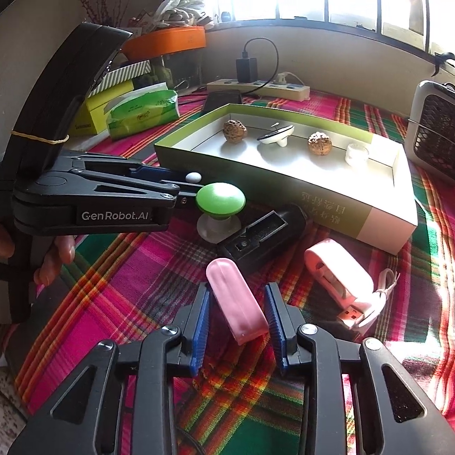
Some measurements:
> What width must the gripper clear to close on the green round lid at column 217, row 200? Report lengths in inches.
Looks like 1.3 in.
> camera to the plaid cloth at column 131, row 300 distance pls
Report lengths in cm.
About 13.0 cm from the camera.
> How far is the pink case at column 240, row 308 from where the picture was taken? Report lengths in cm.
10.0 cm or so.
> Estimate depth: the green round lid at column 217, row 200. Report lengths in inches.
Close to 5.4 in.
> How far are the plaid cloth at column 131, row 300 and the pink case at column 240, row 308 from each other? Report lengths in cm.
About 8.0 cm apart.
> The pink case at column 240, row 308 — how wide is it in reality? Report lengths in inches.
I'd estimate 0.7 in.
